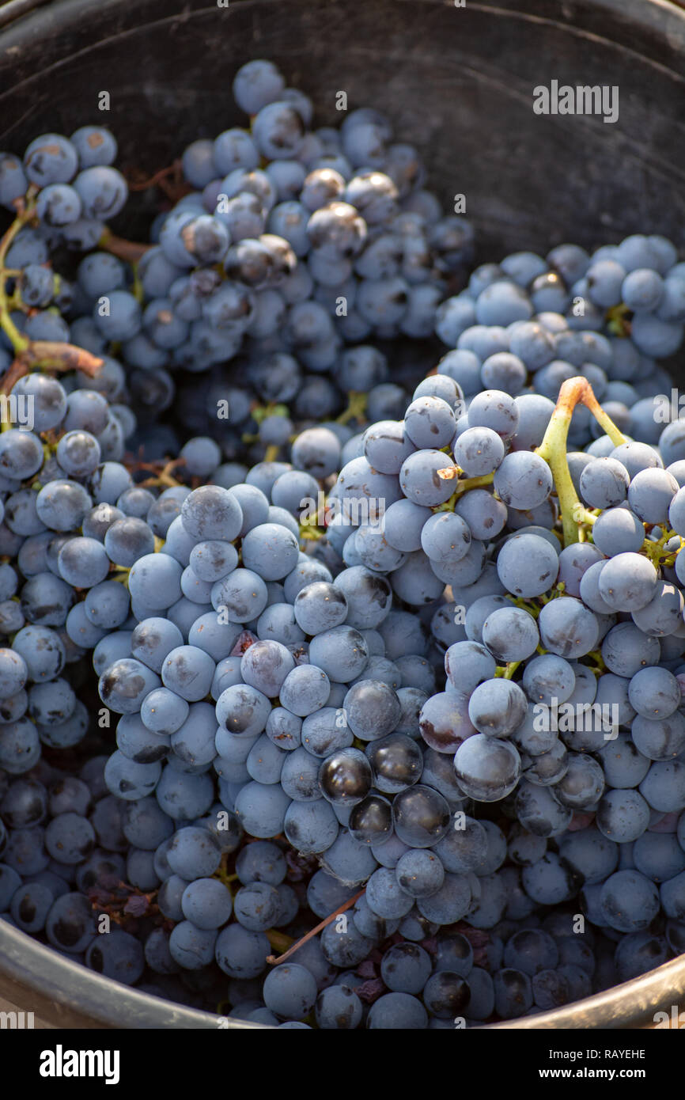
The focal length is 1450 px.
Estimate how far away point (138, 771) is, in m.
0.333
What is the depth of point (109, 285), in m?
0.388
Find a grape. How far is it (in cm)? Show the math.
Pixel: (527, 566)
Edges: (517, 535), (538, 595)
Size in pixels = sqrt((538 - 517)^2 + (595 - 535)^2) = 64 px
Actual size: about 1.3 cm
Distance from the camera = focal length * actual size / size in pixels = 1450 * 1.3 / 64 = 29.5 cm
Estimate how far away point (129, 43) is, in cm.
36.7
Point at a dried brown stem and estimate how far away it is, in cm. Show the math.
Pixel: (315, 931)
Edges: (270, 965), (365, 889)
Size in pixels = sqrt((365 - 270)^2 + (965 - 889)^2) = 122 px
Actual size: about 2.7 cm
Distance from the camera = focal length * actual size / size in pixels = 1450 * 2.7 / 122 = 32.1 cm
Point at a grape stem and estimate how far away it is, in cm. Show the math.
Pixel: (560, 459)
Edges: (566, 544), (580, 375)
Size in pixels = sqrt((580 - 566)^2 + (544 - 375)^2) = 170 px
Actual size: about 3.7 cm
Distance from the camera = focal length * actual size / size in pixels = 1450 * 3.7 / 170 = 31.6 cm
